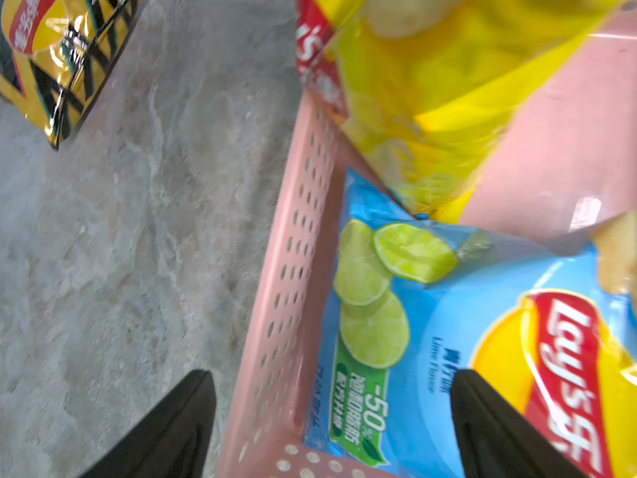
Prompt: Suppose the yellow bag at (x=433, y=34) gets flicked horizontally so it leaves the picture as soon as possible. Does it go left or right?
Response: right

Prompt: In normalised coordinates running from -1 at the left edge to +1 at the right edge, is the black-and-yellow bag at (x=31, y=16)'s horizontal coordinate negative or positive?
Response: negative

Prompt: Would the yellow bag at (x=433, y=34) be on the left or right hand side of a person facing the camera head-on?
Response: left

